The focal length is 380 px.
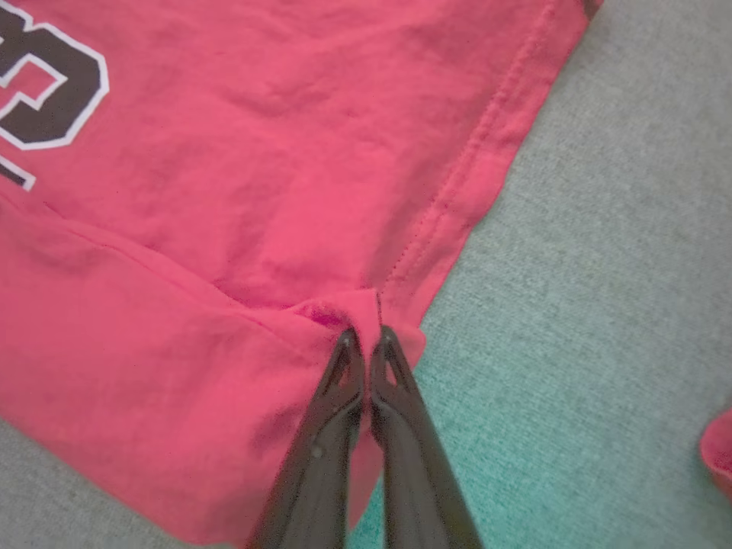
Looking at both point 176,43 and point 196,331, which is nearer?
point 196,331

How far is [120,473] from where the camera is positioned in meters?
0.098

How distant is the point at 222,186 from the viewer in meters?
0.120

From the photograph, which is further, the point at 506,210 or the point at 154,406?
the point at 506,210

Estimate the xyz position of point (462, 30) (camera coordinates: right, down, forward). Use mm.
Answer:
(32, -80, 129)

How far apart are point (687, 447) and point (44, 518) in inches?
8.13

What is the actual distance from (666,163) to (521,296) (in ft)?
0.243

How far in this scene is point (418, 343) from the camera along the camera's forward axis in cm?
11.0

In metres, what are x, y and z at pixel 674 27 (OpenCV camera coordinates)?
(0.124, -0.099, 0.153)

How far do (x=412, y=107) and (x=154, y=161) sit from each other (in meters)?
0.085

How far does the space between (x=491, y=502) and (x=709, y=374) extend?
0.082m

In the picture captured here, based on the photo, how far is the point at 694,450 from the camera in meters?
0.111

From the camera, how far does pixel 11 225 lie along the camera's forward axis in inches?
4.46

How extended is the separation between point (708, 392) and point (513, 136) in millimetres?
104

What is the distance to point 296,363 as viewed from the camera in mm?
102

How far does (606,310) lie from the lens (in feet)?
0.393

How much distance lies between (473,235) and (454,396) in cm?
5.2

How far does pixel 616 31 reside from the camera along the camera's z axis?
0.150m

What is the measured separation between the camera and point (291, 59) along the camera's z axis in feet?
0.424

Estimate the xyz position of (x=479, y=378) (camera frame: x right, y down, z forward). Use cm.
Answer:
(3.5, 3.2, 11.5)

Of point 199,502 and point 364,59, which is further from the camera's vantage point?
point 364,59
